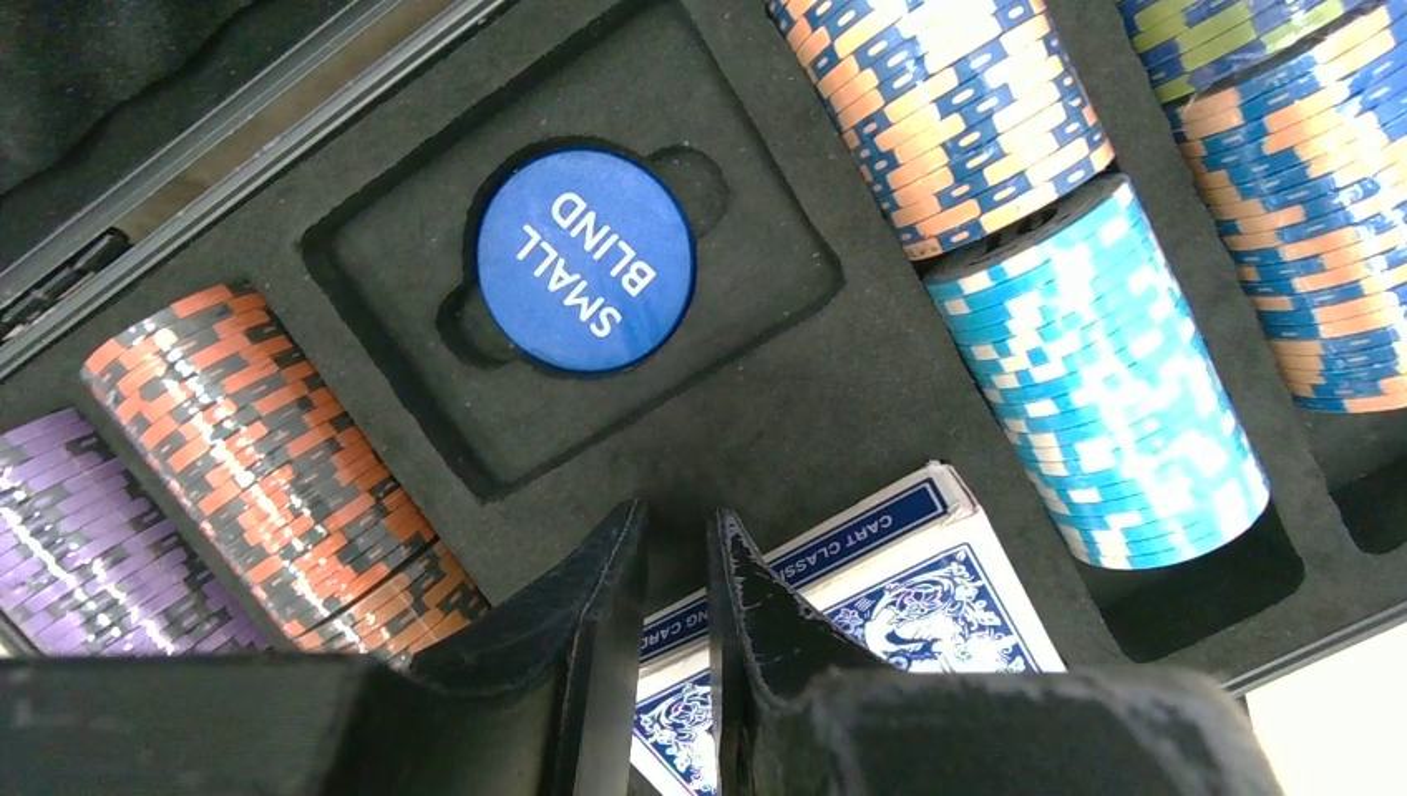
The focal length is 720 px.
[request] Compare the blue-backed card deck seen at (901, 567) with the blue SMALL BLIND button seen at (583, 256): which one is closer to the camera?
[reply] It looks like the blue-backed card deck is nearer.
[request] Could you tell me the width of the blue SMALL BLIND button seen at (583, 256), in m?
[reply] It's about 0.049 metres across.
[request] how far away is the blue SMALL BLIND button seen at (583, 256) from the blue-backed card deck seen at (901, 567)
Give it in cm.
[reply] Somewhere around 9.3 centimetres.
